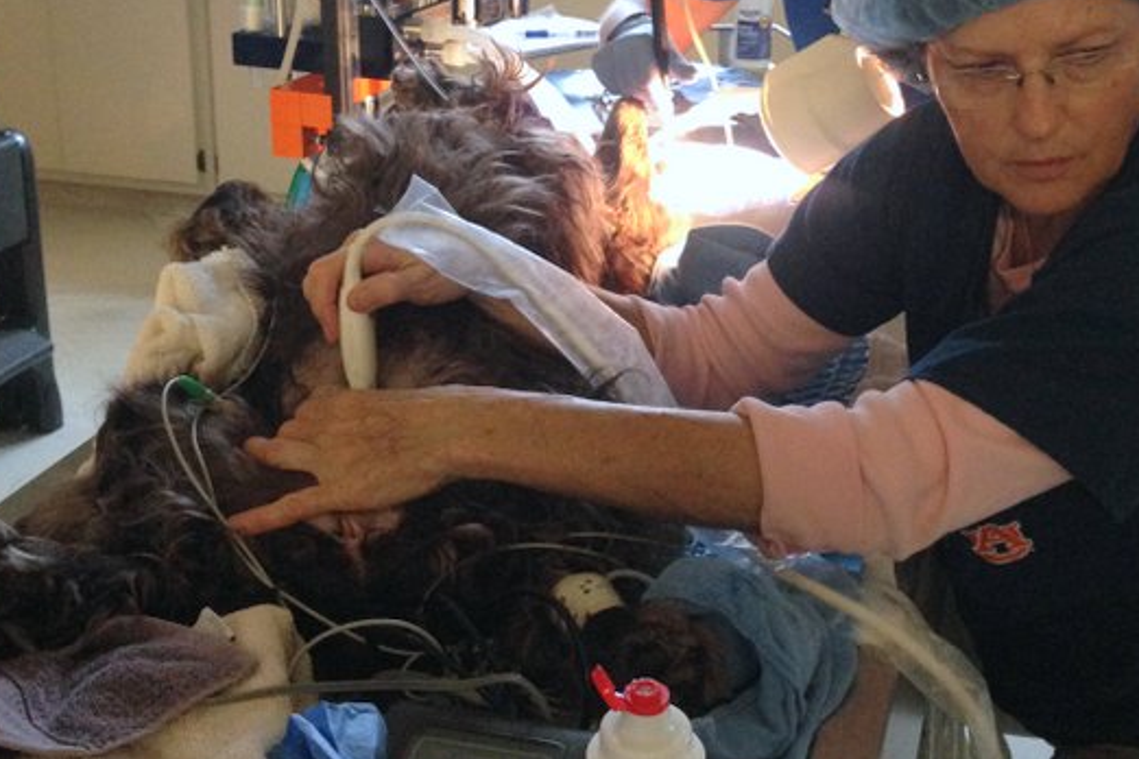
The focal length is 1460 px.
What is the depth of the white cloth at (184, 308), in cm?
123.1
